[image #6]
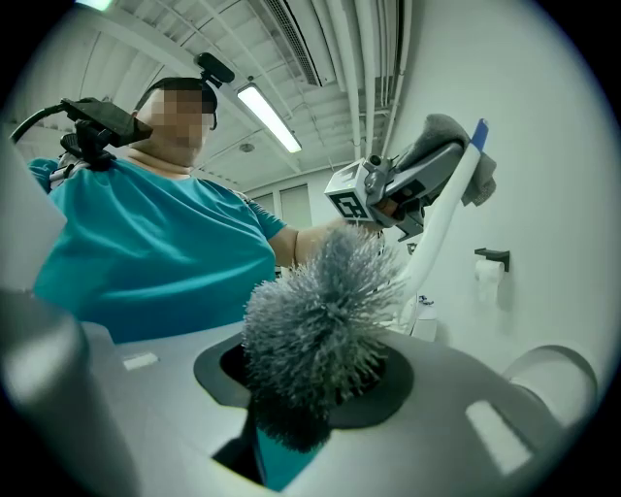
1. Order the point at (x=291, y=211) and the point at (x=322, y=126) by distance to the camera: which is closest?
point at (x=322, y=126)
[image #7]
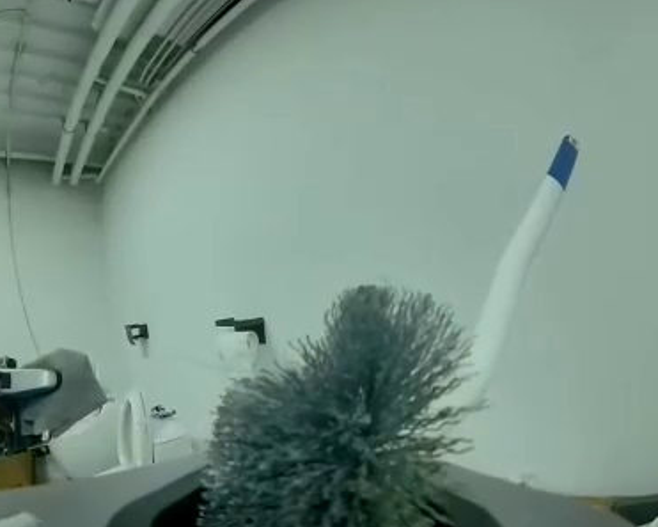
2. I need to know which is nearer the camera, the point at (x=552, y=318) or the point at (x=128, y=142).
point at (x=552, y=318)
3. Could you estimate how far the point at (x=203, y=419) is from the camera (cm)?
113
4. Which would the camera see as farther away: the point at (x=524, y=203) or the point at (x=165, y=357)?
point at (x=165, y=357)
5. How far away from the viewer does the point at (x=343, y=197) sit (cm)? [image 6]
21
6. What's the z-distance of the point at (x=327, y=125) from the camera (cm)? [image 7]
80
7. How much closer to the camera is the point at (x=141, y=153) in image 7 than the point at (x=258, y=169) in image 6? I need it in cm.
118
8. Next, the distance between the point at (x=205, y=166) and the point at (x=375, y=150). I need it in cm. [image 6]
327
